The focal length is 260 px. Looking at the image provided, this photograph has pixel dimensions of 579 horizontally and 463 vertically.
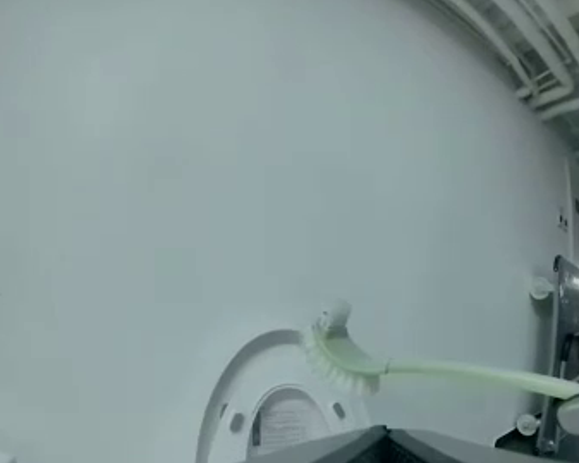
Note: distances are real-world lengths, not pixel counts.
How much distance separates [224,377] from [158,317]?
0.215 meters

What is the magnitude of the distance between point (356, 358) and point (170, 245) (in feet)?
1.751

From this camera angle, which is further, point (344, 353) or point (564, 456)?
point (564, 456)

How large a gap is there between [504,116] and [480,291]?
3.541ft

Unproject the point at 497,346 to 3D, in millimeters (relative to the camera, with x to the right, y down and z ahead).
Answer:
(933, 498, 842)

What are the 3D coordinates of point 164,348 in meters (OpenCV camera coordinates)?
(-0.307, 0.252, 0.576)

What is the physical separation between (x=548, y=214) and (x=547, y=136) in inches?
27.19

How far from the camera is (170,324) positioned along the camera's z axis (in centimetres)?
59.2

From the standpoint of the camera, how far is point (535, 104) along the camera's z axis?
1.251m

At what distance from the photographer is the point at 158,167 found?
0.666 meters

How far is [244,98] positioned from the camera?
754 millimetres

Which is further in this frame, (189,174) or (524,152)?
(524,152)

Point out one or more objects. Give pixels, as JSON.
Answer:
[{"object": "brush", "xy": [418, 370]}]

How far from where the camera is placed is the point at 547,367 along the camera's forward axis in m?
0.937

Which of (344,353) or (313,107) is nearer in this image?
(344,353)

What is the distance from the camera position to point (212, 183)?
0.683 metres

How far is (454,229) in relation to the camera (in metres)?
0.869

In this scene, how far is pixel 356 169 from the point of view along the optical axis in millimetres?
797
